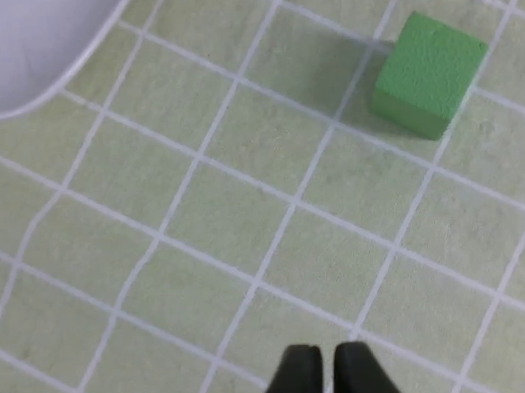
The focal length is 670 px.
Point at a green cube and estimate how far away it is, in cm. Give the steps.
Location: (431, 65)
Opposite edges: (401, 125), (450, 27)
Size in pixels = √((450 - 401)² + (125 - 27)²) = 110 px
Real size ≈ 4.5 cm
Depth = focal length · real size / size in pixels = 670 · 4.5 / 110 = 27.4 cm
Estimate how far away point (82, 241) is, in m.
0.30
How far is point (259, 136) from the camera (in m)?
0.30
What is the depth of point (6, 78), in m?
0.30
